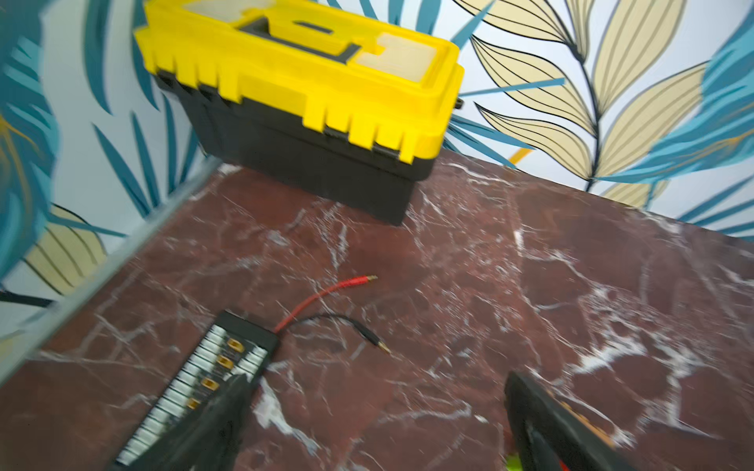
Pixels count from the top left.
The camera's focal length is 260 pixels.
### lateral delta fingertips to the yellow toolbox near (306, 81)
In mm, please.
Left 68 millimetres

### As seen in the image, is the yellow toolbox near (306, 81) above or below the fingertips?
Above

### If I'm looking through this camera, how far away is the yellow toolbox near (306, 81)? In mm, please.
261 millimetres

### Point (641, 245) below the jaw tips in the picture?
No

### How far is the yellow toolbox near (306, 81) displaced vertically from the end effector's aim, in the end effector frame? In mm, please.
Up 97 millimetres

